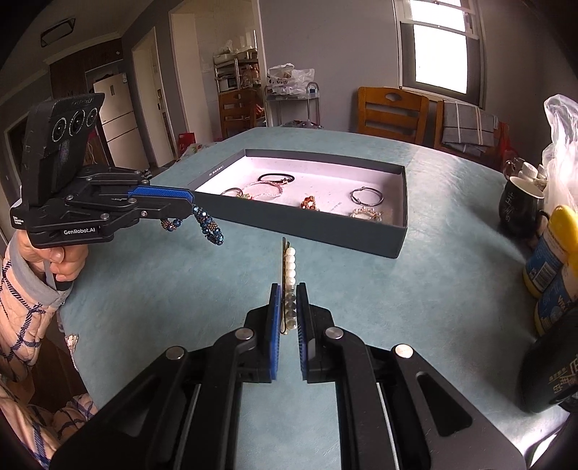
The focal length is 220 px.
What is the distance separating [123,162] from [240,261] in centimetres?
355.1

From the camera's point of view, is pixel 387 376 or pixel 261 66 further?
pixel 261 66

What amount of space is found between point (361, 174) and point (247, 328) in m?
0.321

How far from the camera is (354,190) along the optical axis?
1.035ft

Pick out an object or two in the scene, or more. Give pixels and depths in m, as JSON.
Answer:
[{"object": "dark shallow box", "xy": [307, 231], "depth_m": 0.241}, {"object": "pearl hairpin", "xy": [289, 267], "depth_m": 0.135}]

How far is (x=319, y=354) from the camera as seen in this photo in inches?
2.84

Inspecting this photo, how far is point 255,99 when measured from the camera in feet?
4.815

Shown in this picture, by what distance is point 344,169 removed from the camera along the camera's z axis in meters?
0.346

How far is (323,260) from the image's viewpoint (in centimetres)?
22.2

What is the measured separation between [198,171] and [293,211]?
330mm

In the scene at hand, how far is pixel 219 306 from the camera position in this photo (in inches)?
7.41

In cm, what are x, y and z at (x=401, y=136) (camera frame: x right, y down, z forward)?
(65.0, -57.2, 104.4)

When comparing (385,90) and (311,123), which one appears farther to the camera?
(311,123)

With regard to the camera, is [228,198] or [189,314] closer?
[189,314]

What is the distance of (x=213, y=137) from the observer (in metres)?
2.404

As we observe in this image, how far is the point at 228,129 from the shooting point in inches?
68.28

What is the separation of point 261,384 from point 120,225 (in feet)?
0.495

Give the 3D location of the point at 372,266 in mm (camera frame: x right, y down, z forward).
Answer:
(86, 29, 209)
